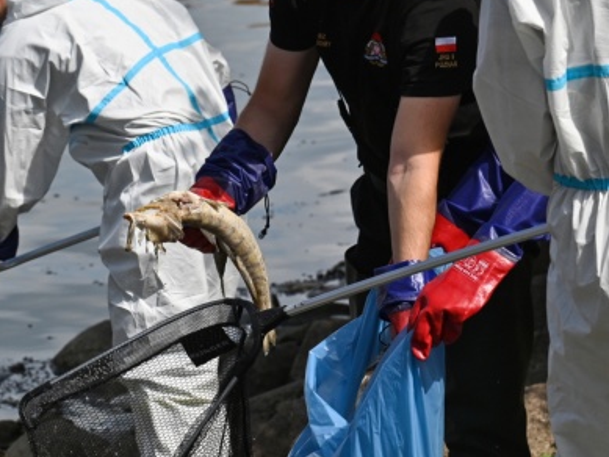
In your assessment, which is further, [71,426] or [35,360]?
[35,360]

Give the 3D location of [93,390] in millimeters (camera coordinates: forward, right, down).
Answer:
(7548, -471, 361)

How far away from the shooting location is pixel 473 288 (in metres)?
7.28

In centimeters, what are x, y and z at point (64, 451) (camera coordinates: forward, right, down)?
(764, -54, 50)

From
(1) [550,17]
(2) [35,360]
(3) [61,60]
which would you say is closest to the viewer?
(1) [550,17]

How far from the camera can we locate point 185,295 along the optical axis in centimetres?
1035

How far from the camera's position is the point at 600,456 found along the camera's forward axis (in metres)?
6.55

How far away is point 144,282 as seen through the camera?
33.8 ft

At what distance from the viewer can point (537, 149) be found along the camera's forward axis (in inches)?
256

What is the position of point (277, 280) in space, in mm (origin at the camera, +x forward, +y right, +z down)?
(17816, -140, 276)

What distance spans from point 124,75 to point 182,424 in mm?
1787

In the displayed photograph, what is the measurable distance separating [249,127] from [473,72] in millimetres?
1249

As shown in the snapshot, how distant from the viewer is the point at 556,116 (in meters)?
6.34

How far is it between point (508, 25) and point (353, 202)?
6.92ft

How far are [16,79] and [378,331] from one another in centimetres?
294

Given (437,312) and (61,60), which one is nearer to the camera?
(437,312)

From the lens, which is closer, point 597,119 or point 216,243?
point 597,119

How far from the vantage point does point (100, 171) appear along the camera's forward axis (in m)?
10.7

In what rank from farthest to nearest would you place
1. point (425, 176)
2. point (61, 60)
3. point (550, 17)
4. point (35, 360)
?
point (35, 360)
point (61, 60)
point (425, 176)
point (550, 17)

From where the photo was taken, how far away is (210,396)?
348 inches

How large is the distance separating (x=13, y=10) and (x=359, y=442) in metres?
3.69

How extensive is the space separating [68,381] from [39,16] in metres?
3.19

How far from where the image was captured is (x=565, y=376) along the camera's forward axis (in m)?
6.58
